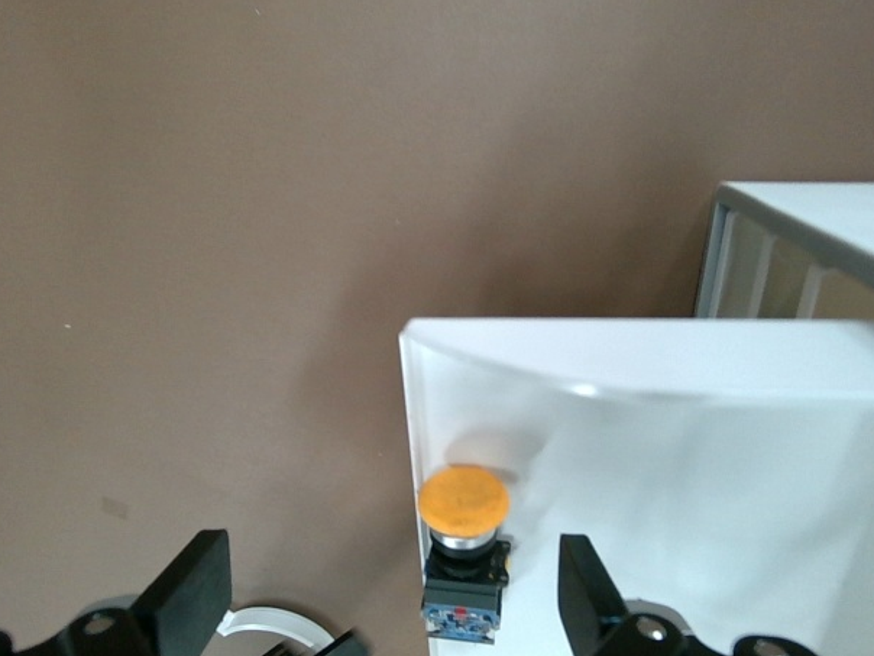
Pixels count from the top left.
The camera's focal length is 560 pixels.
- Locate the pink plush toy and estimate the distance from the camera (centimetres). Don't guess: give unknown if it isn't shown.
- unknown
- Where in the image do you see the button, and how far from the camera (in centimetres)? Don't guess: give unknown if it isn't shown.
- (463,542), 24.0 cm
